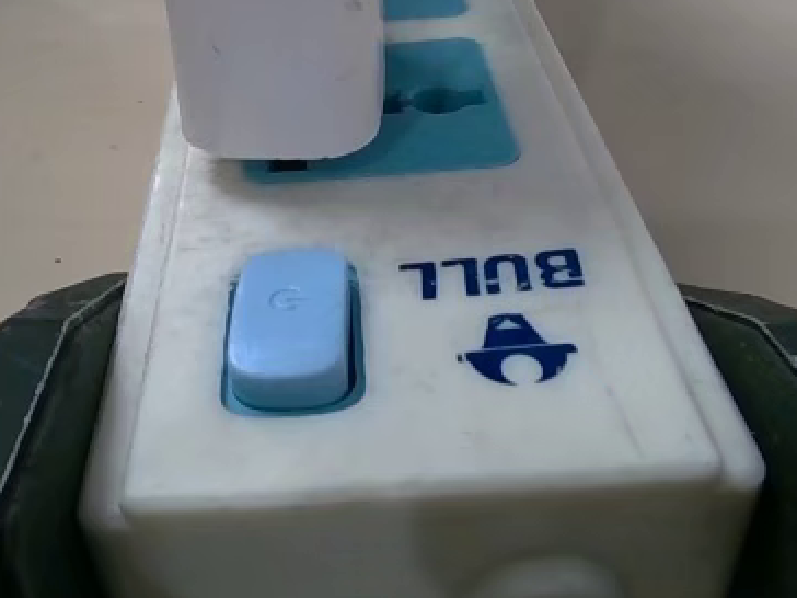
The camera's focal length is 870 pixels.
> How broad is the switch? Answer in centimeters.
about 1 cm
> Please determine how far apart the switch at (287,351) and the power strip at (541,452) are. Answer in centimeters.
about 2 cm
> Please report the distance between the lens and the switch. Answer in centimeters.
about 7 cm
